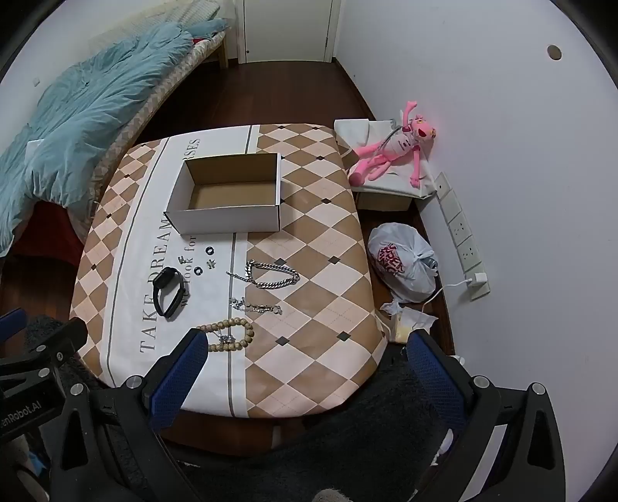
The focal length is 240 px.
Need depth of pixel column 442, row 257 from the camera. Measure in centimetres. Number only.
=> 76.0
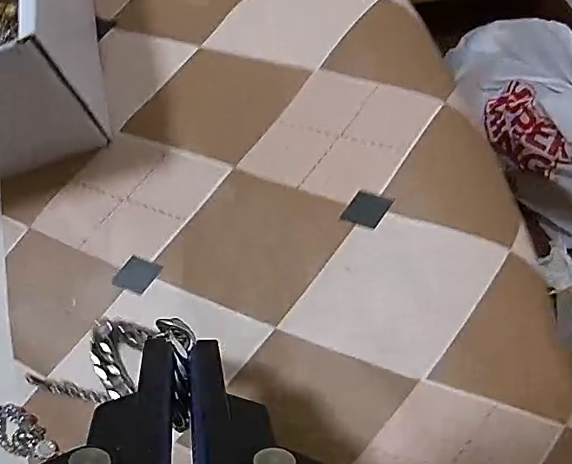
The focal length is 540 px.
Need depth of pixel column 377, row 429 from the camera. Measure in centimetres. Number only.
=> 15.7
